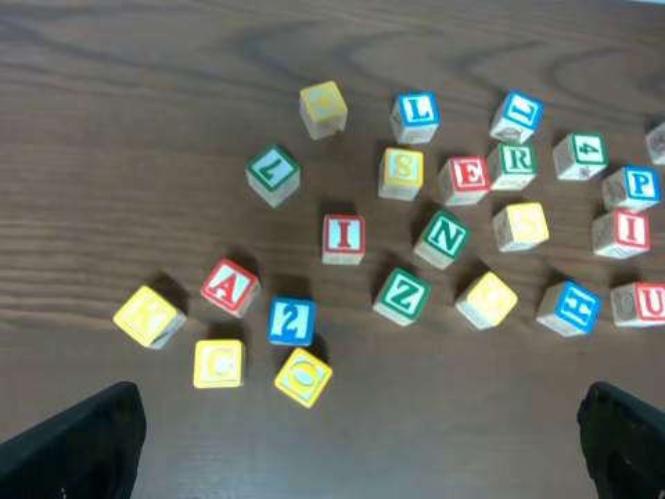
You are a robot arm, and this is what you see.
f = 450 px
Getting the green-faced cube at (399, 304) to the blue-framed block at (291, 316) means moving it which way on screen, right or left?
Left.
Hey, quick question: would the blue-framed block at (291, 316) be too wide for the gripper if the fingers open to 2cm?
Yes.
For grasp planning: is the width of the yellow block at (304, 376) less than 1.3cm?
No.
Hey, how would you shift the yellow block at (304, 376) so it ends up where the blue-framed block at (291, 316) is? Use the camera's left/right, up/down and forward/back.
1.0cm left, then 3.8cm up, then 0.9cm forward.
